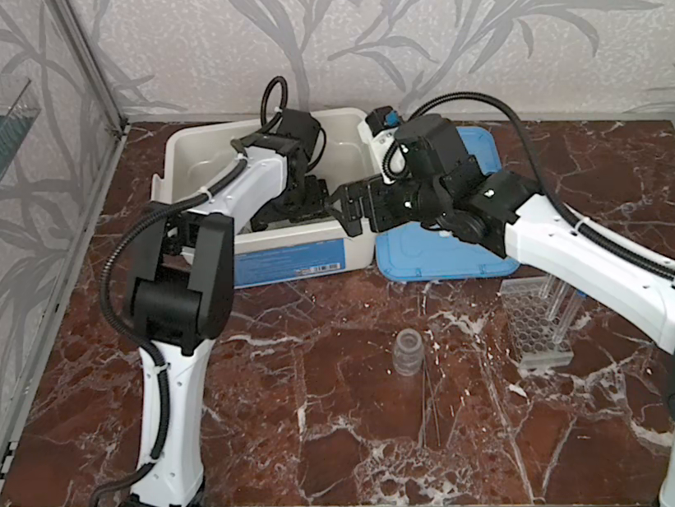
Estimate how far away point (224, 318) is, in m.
0.63
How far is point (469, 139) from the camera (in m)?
1.20
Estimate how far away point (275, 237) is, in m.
0.86
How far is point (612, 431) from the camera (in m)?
0.85
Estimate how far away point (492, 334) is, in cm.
94.2
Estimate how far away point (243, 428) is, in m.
0.85
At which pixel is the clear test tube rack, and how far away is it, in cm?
(542, 313), 93.8 cm
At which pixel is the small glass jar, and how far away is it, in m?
(408, 353), 0.848 m
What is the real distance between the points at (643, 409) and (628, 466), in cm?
8.6
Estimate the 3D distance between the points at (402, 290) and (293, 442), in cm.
28.3
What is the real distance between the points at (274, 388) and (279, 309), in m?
0.13
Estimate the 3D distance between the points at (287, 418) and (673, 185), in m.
0.81
